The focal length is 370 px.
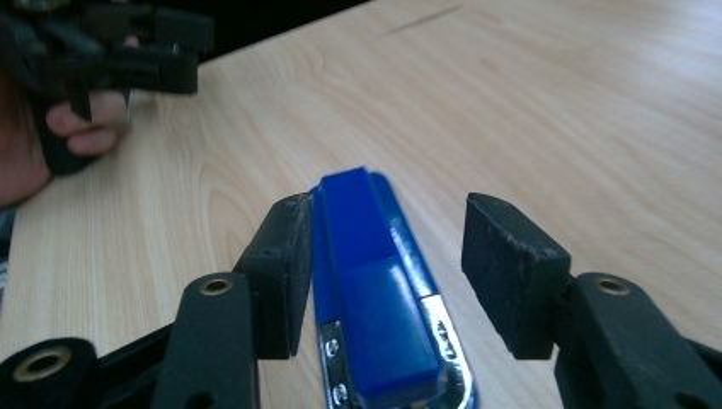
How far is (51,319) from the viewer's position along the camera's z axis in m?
0.193

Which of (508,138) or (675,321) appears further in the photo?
(508,138)

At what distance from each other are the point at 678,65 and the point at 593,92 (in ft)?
0.219

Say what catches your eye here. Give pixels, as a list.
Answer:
- stapler (375, 282)

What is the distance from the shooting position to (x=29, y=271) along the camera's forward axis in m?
0.216

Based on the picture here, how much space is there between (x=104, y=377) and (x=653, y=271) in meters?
0.204

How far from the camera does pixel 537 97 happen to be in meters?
0.254

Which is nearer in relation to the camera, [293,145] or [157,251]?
[157,251]

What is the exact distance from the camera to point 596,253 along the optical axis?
175 millimetres

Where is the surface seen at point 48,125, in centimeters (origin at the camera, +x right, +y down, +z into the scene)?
(-20.9, -5.3, 24.6)

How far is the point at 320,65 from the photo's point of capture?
0.319 metres

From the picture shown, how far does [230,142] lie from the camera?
268 millimetres

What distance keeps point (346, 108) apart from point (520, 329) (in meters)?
0.226

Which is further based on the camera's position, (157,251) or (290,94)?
(290,94)

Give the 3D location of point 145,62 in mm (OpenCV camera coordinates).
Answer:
(-121, -80, 207)

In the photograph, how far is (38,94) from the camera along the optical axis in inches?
9.35

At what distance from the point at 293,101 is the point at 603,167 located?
215mm

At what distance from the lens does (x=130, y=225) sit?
9.01 inches
